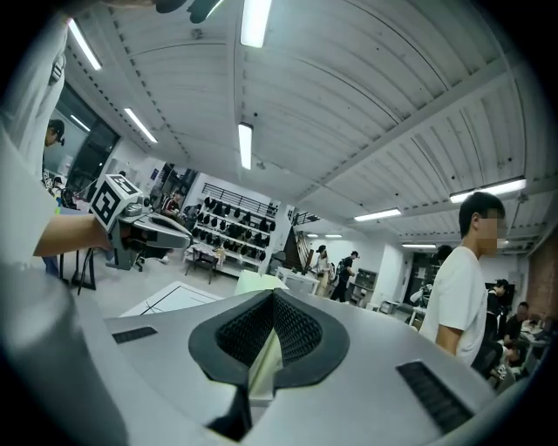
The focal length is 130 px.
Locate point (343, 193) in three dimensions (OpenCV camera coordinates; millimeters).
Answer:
(1642, -738, 2990)

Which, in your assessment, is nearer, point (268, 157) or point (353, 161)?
point (353, 161)

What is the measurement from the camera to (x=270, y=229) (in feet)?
11.495

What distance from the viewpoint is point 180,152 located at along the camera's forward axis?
310.6cm

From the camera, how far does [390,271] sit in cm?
360.3

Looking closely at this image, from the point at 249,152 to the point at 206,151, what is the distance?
176.4cm

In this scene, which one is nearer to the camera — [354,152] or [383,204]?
[354,152]

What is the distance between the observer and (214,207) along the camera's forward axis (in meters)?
3.204

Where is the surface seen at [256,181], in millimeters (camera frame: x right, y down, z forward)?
(-644, -1346, 4054)

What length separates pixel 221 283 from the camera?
8.775ft

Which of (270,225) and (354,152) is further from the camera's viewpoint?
(270,225)

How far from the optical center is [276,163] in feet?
9.091

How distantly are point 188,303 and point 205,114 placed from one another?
2.713 metres

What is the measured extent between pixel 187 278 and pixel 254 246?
5.641ft

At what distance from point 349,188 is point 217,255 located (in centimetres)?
318.4

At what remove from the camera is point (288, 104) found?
4.441ft

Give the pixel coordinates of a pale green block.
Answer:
[254,280]

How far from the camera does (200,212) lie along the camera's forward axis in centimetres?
306.6
